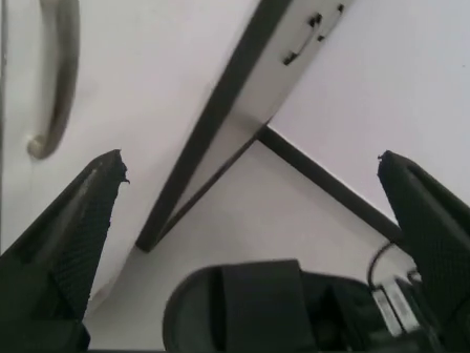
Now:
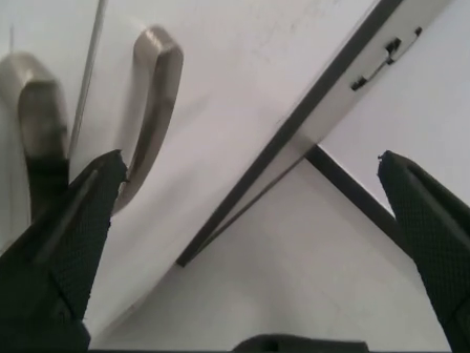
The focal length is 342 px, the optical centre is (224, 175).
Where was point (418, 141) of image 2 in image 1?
[357, 109]
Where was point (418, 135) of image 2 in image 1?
[356, 104]
